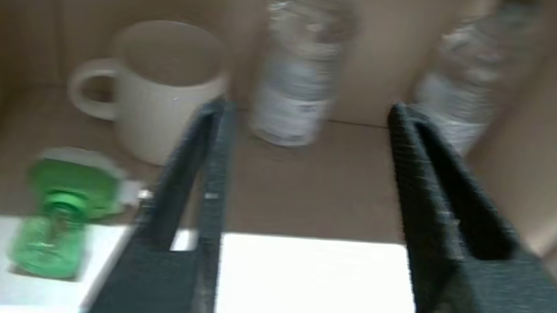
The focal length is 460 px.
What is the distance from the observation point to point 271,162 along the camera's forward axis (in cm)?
47.2

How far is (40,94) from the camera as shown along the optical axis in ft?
1.481

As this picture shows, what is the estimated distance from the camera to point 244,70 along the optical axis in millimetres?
455

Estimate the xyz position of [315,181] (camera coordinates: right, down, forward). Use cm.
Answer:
(3.7, 2.4, 46.8)

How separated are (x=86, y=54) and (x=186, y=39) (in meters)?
0.103

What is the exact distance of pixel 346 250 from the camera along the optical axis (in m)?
0.423

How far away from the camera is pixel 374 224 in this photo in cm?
44.7

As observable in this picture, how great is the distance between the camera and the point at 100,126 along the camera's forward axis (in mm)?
459

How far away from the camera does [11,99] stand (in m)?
0.447

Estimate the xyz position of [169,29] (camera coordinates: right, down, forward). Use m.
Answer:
(-0.099, -0.116, 0.406)

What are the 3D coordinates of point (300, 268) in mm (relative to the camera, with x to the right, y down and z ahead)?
(18, 96, 403)

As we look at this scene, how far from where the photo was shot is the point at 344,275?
1.328 feet

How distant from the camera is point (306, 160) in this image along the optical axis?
483 millimetres

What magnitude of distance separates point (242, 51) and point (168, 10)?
3.10 inches
